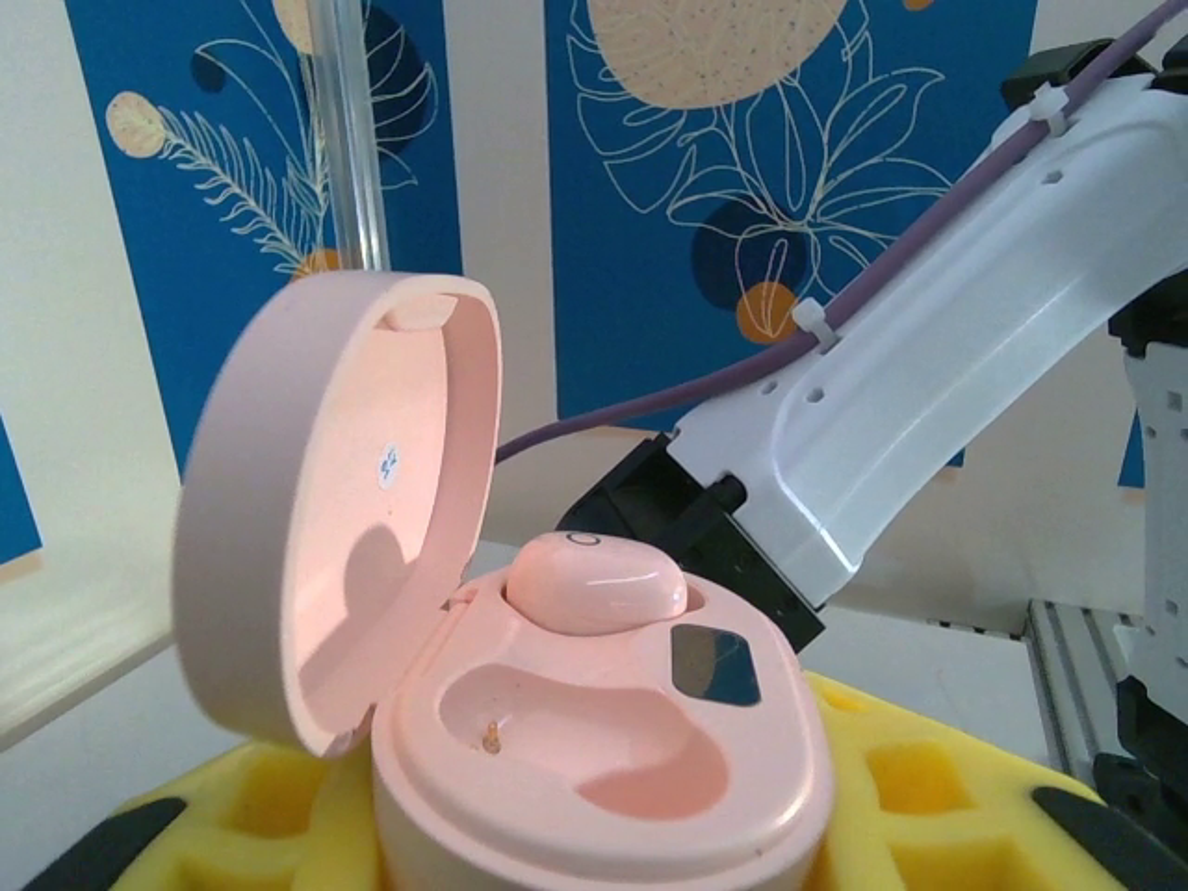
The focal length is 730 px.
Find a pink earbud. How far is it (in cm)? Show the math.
Pixel: (580, 583)
Opposite edges: (507, 584), (685, 584)
Size in the image = 685 − 507 = 178 px
Actual size ≈ 2.2 cm
Distance = focal length × actual size / size in the image = 730 × 2.2 / 178 = 9.0 cm
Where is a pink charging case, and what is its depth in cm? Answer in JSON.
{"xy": [654, 756], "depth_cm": 6.5}
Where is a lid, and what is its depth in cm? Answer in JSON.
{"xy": [340, 464], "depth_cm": 6.5}
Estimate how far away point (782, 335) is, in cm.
70.4
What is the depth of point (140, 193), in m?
0.604
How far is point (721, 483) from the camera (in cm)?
20.9
